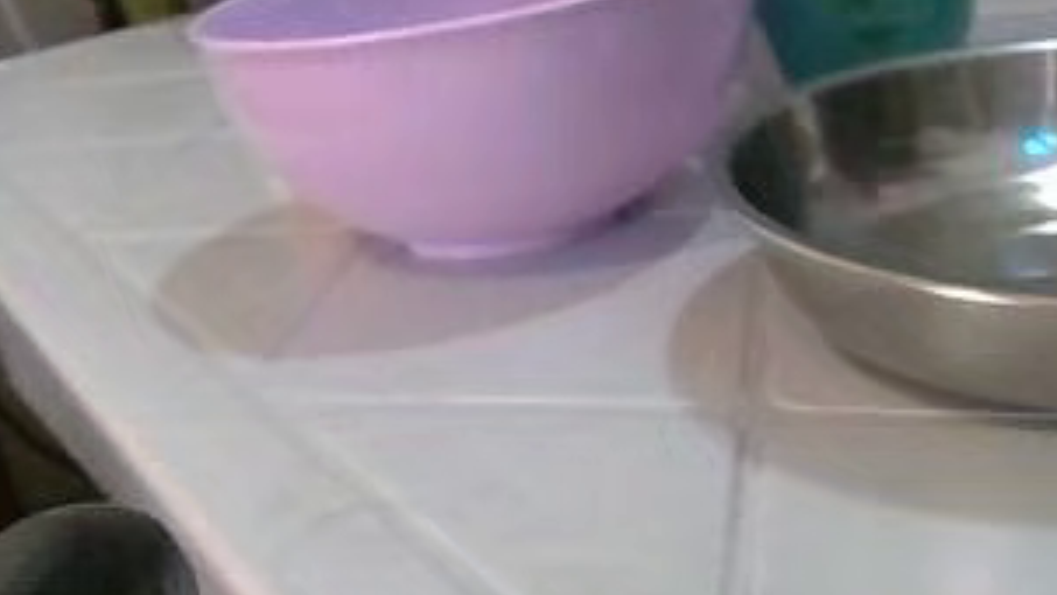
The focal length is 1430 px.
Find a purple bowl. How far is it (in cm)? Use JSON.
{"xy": [477, 96], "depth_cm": 30.7}
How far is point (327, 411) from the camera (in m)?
0.298
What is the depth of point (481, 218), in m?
0.339
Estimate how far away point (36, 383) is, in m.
0.382
